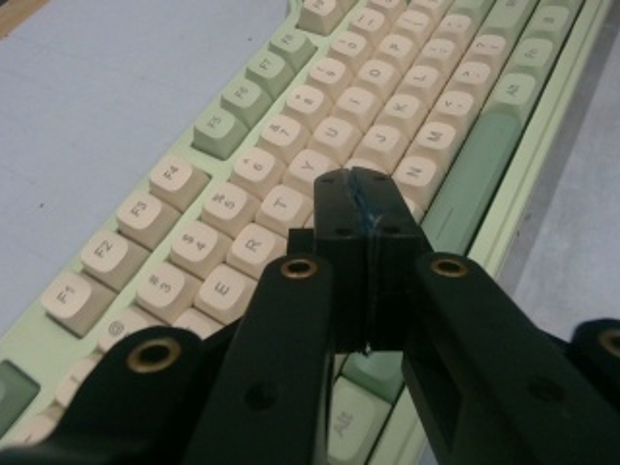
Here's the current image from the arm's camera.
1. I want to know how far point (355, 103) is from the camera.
Around 17.5cm.
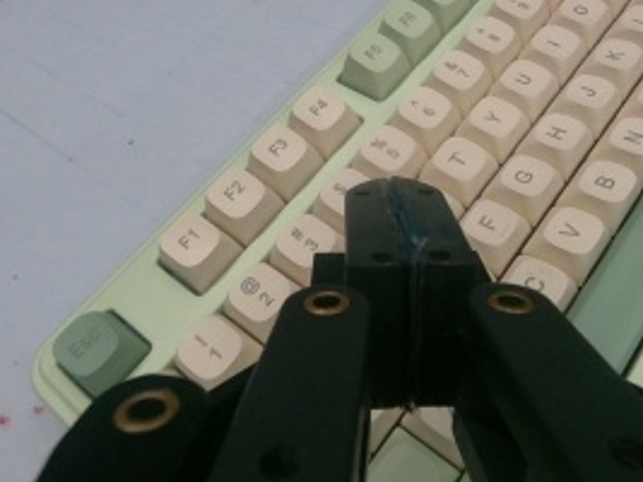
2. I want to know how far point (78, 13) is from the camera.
Around 30.4cm.
